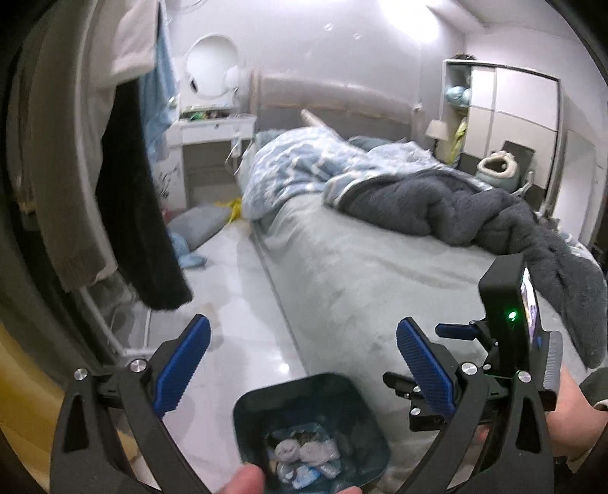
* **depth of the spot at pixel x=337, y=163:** 28.8 in.
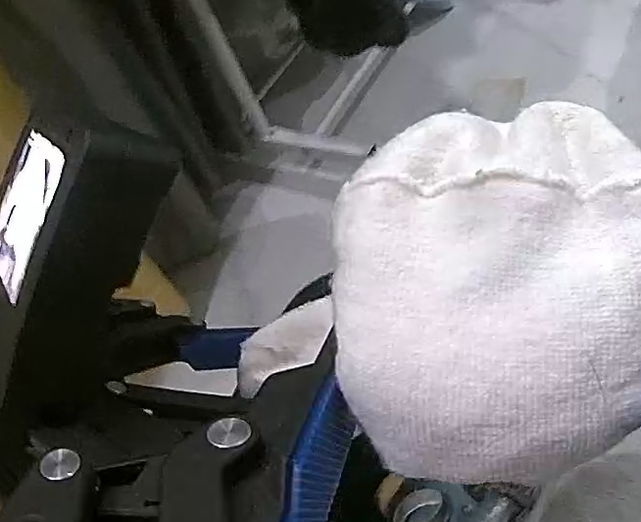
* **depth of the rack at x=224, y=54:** 31.9 in.
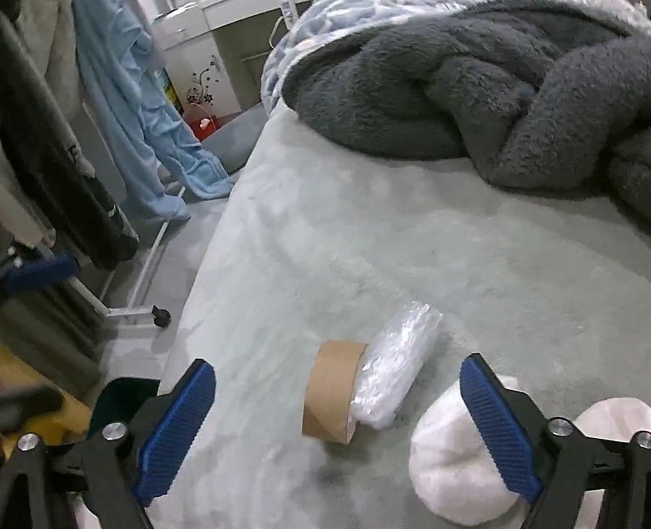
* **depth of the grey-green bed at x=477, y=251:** 8.9 in.
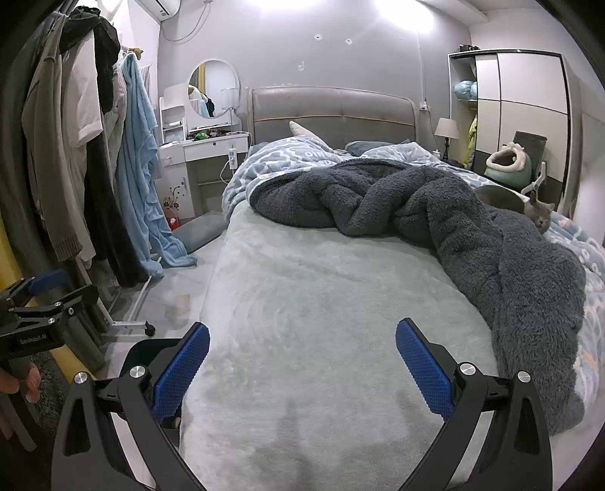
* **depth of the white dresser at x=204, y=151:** 57.4 in.
